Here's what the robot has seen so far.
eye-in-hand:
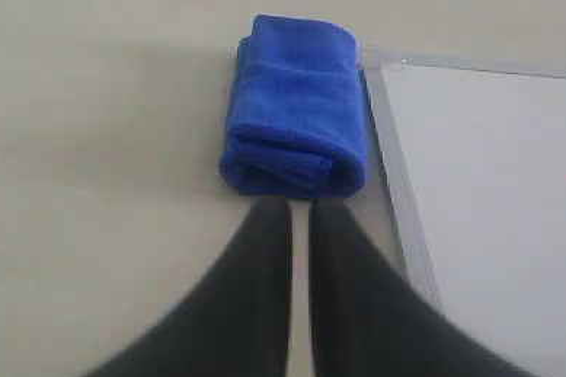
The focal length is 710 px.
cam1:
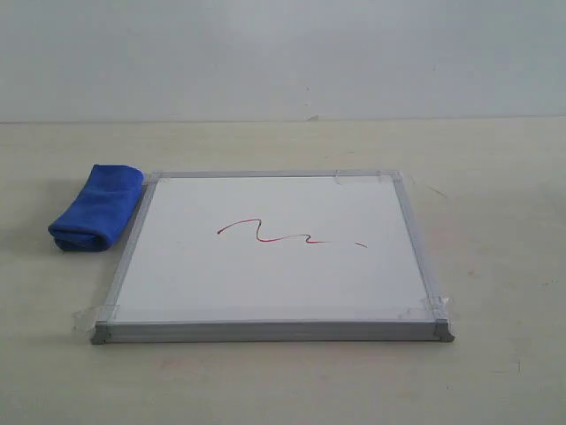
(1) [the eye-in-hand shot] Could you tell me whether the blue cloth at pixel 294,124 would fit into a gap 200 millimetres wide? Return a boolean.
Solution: True
